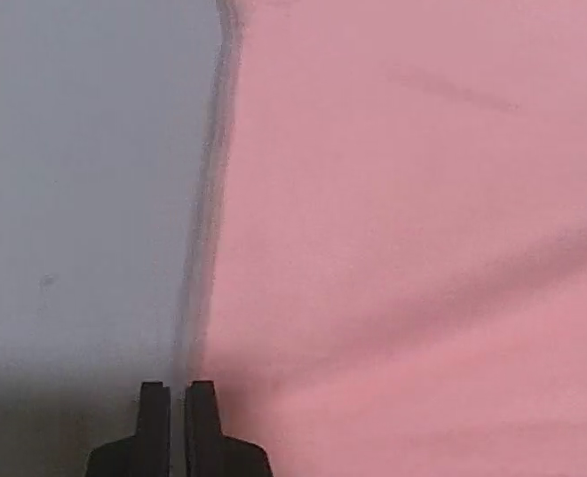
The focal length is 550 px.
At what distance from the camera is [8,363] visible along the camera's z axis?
10.0cm

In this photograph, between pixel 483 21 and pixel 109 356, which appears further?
pixel 483 21

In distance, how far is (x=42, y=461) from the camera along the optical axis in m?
0.096

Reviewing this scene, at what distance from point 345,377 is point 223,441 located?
0.032m

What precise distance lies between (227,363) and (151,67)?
0.239ft

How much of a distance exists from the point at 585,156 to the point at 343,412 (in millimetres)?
104

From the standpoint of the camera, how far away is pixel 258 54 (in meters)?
0.132

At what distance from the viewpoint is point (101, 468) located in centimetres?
7.7

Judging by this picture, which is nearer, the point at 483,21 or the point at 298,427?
the point at 298,427

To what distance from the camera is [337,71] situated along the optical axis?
13.5cm

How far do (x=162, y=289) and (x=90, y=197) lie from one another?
2.6cm

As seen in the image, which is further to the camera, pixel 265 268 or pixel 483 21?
pixel 483 21

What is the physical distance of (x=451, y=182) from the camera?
0.133 metres

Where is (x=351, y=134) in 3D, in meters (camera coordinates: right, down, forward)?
(0.014, -0.025, 0.131)

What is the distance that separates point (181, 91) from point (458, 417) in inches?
3.85

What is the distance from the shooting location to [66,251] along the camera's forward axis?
0.109m

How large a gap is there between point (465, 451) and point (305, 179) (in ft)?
0.234

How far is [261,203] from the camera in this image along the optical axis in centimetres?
12.1

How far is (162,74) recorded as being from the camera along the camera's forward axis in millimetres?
126

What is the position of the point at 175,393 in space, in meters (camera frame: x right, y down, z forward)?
(-0.023, 0.031, 0.106)

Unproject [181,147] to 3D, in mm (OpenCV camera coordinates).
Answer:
(-25, -21, 121)
